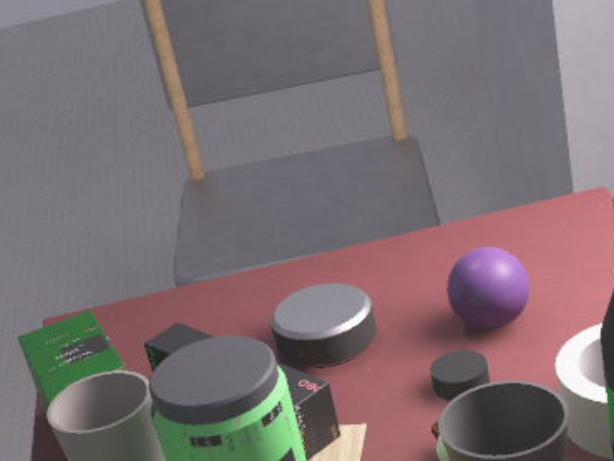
As far as I can tell, the jar at pixel column 236, row 453 is 82.8 centimeters from the camera.
Measured from the camera, the closer of the cup at pixel column 116, row 456 and the can at pixel column 324, row 325 is the cup.
Taking depth into account, the jar at pixel column 236, row 453 and the cup at pixel column 116, row 456 are 10.0 centimeters apart.
The direct distance between point column 223, row 22 and the can at pixel column 324, row 325 works out to 136.8 centimeters.
The z-distance from the camera to point column 171, row 436 is 83.3 centimeters.
